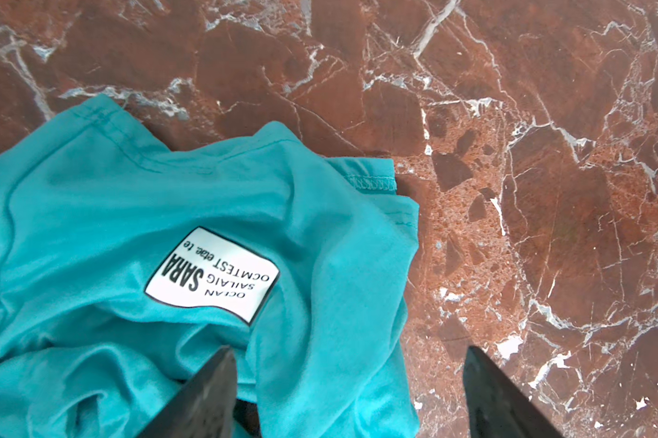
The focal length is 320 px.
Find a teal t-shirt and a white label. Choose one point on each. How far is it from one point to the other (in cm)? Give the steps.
Teal t-shirt: at (97, 248), depth ≈ 13.2 cm
White label: at (210, 273), depth ≈ 13.2 cm
Gap in the image plane ≈ 4.9 cm
Depth gap = 13.2 − 13.2 = 0.0 cm
Total distance = √(gap in the image plane² + depth gap²) = √(4.9² + 0.0²) = 4.9 cm
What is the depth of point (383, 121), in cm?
19.5
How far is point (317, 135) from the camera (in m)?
0.185
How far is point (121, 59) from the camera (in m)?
0.157
